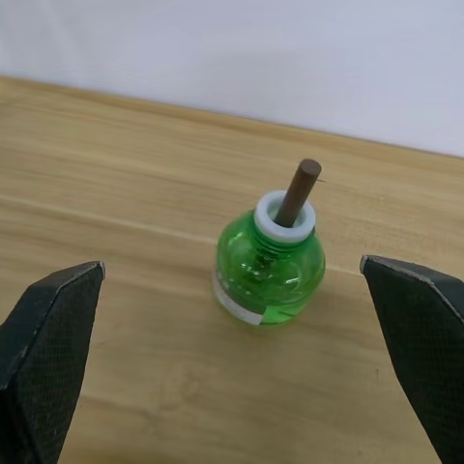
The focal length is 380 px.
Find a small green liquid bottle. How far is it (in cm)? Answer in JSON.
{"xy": [270, 271], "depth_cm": 13.0}
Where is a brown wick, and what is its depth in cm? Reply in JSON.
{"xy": [291, 203], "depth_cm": 11.3}
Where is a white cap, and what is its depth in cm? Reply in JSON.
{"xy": [267, 208], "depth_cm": 12.2}
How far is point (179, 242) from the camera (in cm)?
18.3
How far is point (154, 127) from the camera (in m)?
0.226
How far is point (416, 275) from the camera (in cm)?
8.0
